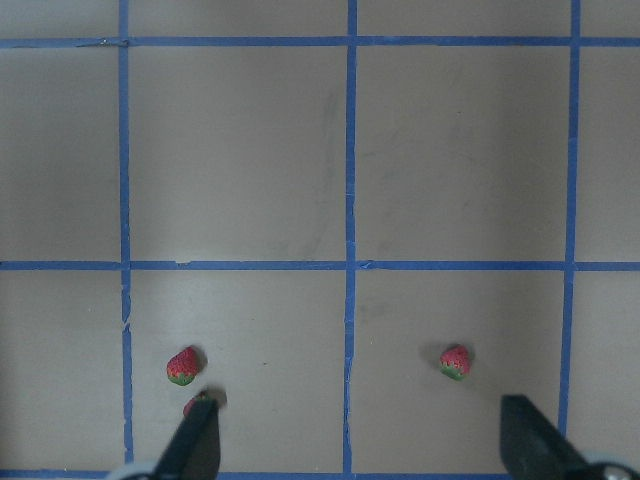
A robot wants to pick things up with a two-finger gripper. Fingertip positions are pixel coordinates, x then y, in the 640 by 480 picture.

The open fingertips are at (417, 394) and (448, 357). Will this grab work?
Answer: No

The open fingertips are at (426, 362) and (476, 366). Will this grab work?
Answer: Yes

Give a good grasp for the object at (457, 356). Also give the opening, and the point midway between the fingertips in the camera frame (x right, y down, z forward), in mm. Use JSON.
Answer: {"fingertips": [[433, 376], [473, 342]], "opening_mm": 56, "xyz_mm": [140, 126, 496]}

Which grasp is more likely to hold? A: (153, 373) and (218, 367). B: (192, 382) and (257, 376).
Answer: A

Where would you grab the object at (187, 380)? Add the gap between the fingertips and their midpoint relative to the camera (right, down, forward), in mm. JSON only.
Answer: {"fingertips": [[166, 349], [203, 382]], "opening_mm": 53, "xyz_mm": [-146, 133, 499]}

